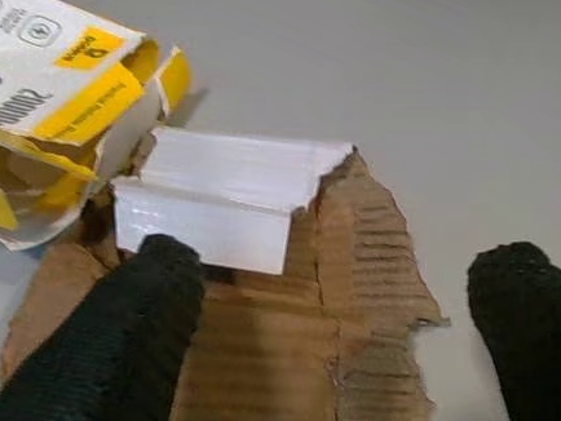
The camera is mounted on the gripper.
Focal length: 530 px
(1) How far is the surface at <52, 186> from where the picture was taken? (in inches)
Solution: 5.4 inches
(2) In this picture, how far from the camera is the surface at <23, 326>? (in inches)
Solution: 4.6 inches
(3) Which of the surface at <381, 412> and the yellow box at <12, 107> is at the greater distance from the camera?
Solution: the yellow box at <12, 107>
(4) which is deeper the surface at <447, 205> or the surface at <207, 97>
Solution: the surface at <207, 97>
